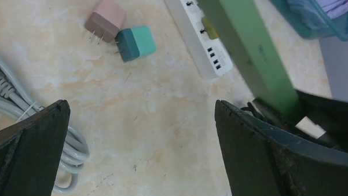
**How much farther forward along the gripper's pointing direction is the teal plug at pixel (135, 43) than the fingertips? In meters, please. No need to be exact.**
0.17m

